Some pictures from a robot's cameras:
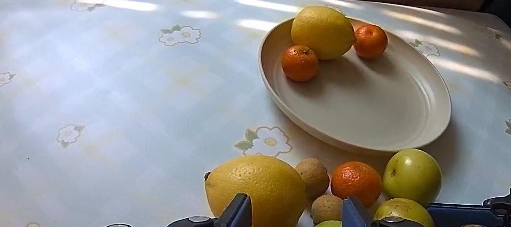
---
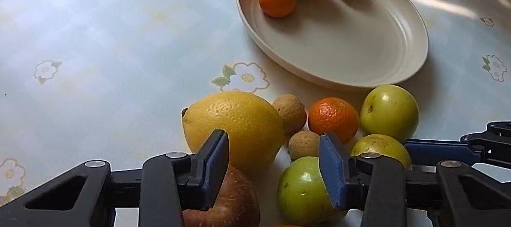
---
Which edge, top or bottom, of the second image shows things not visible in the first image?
Bottom
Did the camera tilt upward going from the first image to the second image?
No
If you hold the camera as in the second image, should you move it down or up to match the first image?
Up
